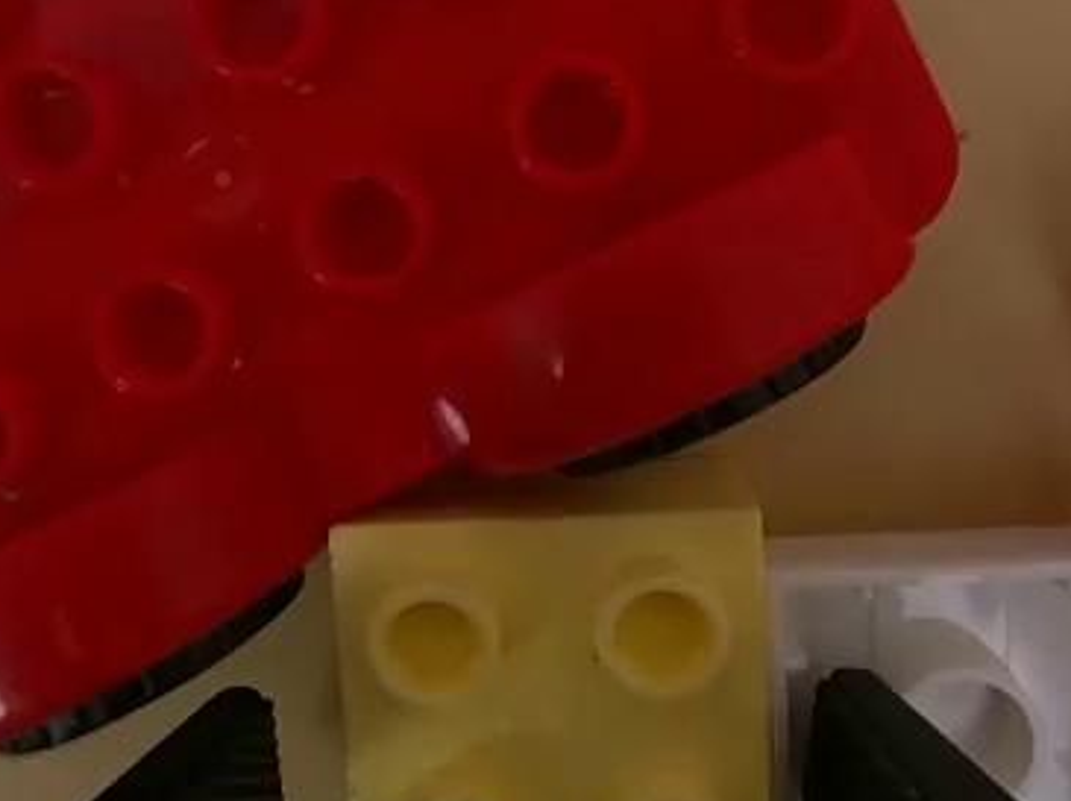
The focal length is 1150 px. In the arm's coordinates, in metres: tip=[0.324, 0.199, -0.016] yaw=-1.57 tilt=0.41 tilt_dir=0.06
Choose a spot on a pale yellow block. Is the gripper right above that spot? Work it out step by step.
Pale yellow block: at (561, 740)
Where the gripper would land: (547, 743)
Offset right in the picture ≈ 0.002 m
Offset up in the picture ≈ 0.005 m
Picture right, in the arm's axes = (cos(yaw), sin(yaw)) = (cos(-1.57), sin(-1.57)) = (0.001, -1.000)
Picture up, in the arm's axes = (-sin(yaw), cos(yaw)) = (1.000, 0.001)
Move = offset right * picture right + offset up * picture up = 0.002 * (0.001, -1.000) + 0.005 * (1.000, 0.001) = (0.005, -0.002) m
New position = tip + move = (0.324, 0.199) + (0.005, -0.002) = (0.329, 0.197) m
Length of the move = sqrt(0.005^2 + (-0.002)^2) = 0.005 m
Lined up (within 0.02 m)? 0.005 < 0.02, so yes
